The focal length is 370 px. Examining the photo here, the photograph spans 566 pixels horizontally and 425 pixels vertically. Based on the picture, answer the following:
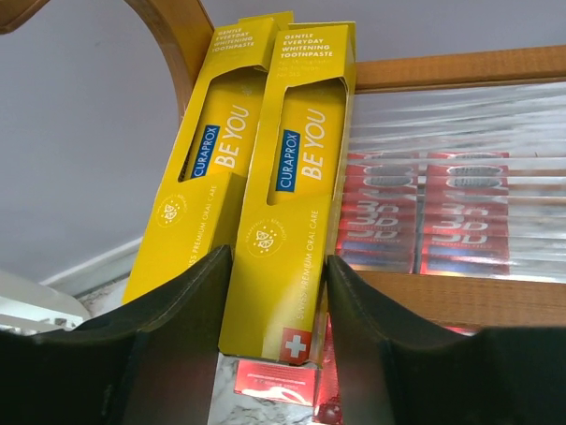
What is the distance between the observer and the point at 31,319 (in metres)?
0.295

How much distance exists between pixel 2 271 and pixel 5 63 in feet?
0.547

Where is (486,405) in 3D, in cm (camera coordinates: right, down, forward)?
(2.1, 2.0, 3.6)

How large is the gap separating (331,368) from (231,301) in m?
0.133

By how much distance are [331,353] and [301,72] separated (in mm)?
172

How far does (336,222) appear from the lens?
152mm

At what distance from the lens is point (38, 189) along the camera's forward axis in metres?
0.313

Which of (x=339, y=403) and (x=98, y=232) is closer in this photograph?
(x=339, y=403)

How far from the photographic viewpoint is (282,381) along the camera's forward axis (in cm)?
23.8

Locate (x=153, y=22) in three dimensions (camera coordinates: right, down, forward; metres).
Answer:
(-0.059, -0.087, 0.169)

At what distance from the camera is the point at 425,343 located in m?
0.063

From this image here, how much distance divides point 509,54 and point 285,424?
0.291 metres

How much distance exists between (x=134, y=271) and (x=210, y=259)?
4.2 centimetres

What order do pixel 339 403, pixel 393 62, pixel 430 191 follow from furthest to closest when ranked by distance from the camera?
pixel 430 191, pixel 339 403, pixel 393 62

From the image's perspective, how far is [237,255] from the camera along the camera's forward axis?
0.140 m

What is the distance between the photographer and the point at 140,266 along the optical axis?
0.494 ft

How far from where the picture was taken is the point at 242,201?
0.158 m

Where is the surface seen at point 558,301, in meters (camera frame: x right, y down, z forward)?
(0.103, 0.034, 0.133)

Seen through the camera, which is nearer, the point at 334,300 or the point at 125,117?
the point at 334,300

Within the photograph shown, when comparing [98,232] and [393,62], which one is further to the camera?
[98,232]

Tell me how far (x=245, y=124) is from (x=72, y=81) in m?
0.138

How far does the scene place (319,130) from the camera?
166mm

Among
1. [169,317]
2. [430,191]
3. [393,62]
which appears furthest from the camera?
[430,191]
